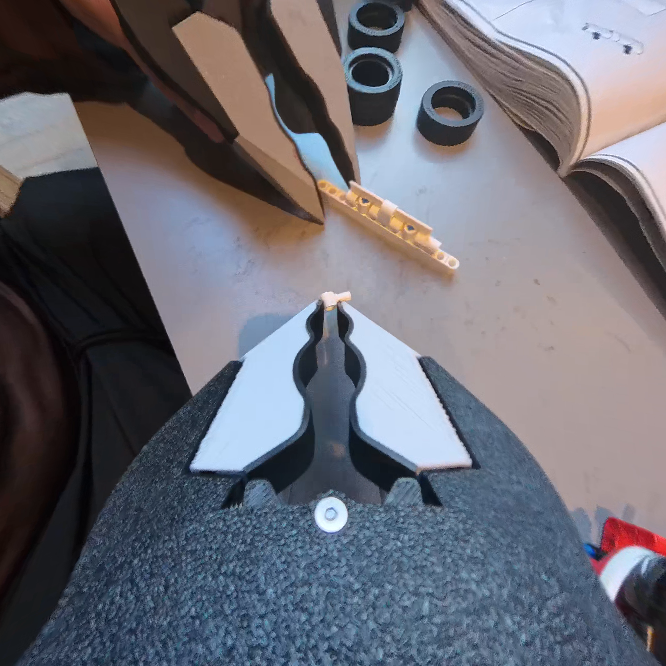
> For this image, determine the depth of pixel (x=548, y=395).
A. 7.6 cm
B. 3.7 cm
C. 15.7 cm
C. 15.7 cm
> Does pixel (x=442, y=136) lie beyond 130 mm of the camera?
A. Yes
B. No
A. Yes
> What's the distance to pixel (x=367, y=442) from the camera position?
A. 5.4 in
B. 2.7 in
B. 2.7 in
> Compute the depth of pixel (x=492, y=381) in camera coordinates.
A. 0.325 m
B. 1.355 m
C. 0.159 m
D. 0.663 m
C. 0.159 m
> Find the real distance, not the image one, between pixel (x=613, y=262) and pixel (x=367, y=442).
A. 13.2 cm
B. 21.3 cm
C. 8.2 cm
B. 21.3 cm
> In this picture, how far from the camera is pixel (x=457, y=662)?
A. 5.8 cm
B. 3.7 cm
B. 3.7 cm
